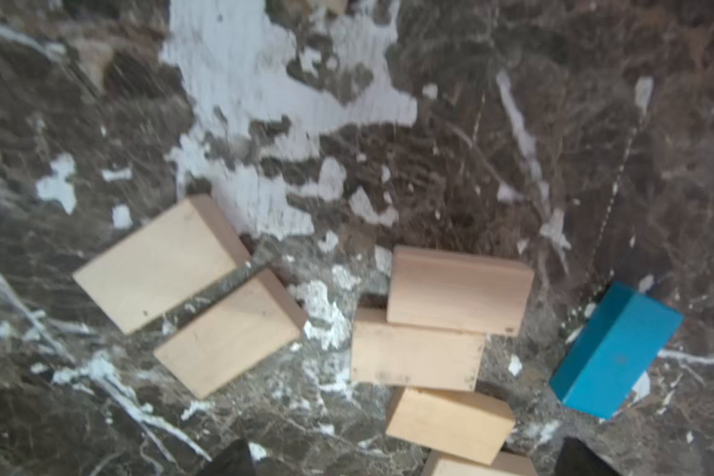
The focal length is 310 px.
Prompt: Along whichever side is longest, how long is the teal rectangular block seen at (615, 350)?
Response: 2.4 inches

Prompt: From the camera, how far is the loose column seen at (417, 355)?
Response: 5.6 inches

Prompt: How far does the camera sit from the teal rectangular block seen at (615, 350)?
Response: 5.7 inches

